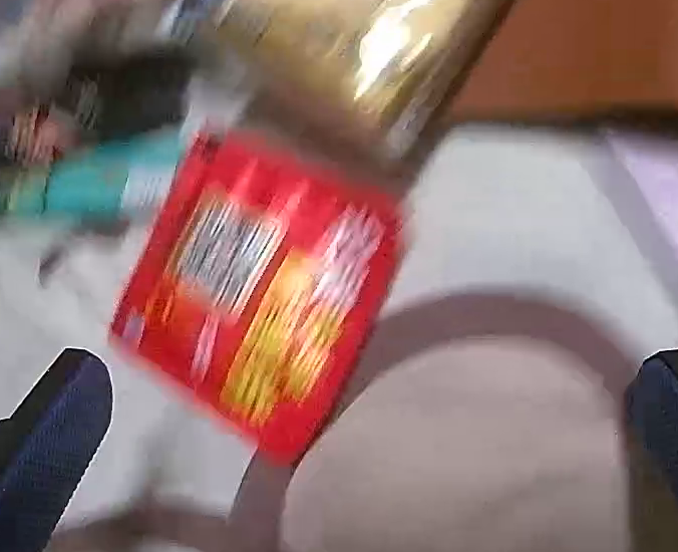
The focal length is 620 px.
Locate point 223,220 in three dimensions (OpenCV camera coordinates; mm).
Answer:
(-29, -13, 153)

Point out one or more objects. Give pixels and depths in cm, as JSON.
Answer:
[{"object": "red packet", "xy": [261, 291], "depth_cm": 14.6}]

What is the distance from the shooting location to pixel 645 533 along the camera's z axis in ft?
0.35

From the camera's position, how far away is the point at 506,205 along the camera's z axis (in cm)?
13.7

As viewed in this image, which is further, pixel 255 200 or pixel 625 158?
pixel 255 200

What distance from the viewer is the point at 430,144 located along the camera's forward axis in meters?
0.15

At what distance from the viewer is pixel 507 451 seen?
123 mm

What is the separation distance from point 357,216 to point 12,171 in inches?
4.96

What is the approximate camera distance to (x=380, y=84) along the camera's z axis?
0.13 m

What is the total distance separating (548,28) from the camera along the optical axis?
0.13m

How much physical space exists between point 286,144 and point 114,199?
0.05 metres

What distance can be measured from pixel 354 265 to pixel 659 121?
0.255ft

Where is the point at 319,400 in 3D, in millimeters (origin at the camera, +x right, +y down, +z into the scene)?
(-4, 28, 136)

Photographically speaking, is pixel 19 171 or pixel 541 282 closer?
pixel 541 282

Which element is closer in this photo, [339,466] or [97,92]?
[339,466]

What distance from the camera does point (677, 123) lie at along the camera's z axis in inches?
4.82

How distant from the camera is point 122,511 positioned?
143mm

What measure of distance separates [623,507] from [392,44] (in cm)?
11.0
